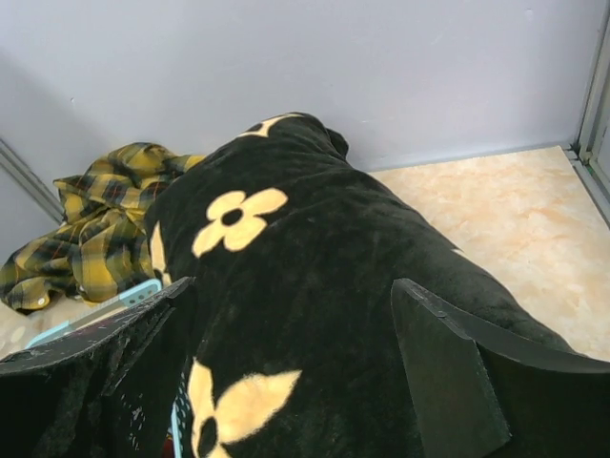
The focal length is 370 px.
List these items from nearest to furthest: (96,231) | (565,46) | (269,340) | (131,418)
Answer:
(131,418) < (269,340) < (565,46) < (96,231)

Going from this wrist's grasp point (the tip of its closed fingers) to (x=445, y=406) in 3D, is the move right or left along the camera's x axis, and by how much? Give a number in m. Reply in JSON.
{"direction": "right", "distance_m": 0.040}

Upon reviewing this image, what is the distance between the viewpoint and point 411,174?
2.244 ft

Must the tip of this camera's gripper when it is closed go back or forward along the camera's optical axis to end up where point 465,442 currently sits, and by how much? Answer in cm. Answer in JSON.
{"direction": "back", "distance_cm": 6.4}

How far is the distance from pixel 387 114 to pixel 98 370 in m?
0.67

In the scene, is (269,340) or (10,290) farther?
(10,290)

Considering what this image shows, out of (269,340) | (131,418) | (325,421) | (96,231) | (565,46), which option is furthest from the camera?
(96,231)

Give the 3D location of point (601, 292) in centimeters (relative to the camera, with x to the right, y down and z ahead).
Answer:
(35.2, 7.1, 43.7)

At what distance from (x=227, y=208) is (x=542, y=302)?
1.277ft

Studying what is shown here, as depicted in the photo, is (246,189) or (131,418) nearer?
(131,418)

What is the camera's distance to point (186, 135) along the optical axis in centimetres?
77.2

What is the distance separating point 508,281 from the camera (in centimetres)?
47.9

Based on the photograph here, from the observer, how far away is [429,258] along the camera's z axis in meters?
0.31

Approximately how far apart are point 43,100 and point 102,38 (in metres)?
0.23

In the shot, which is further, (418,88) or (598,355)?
(418,88)

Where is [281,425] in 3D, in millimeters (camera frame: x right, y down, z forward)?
(-16, 134, 259)

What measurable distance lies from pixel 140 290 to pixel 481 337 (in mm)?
529

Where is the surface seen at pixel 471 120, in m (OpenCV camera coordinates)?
(0.295, -0.197, 0.657)

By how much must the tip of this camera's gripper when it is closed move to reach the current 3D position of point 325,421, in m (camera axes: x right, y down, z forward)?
(0.018, 0.107, 0.101)

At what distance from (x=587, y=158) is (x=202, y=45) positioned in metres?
0.68

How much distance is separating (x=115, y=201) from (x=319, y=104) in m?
0.44

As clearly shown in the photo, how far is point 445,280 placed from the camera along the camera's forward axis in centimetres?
29.4

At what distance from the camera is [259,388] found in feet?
0.91

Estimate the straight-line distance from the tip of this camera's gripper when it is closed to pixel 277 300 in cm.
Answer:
16.0

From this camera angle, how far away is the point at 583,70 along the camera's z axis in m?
0.57

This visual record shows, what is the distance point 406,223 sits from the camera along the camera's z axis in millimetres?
348

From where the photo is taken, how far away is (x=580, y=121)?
62.5 centimetres
